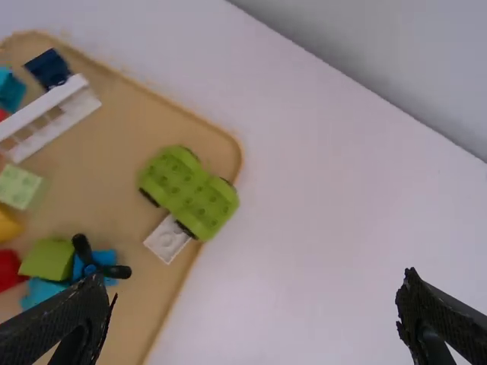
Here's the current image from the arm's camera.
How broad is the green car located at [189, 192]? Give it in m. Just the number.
0.052
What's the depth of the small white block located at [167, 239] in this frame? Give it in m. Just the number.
0.292
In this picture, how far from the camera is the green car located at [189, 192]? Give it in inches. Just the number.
11.2
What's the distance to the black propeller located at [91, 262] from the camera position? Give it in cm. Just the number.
25.9
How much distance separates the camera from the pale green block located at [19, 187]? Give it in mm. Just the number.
259
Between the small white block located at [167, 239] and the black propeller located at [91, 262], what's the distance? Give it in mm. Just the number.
68
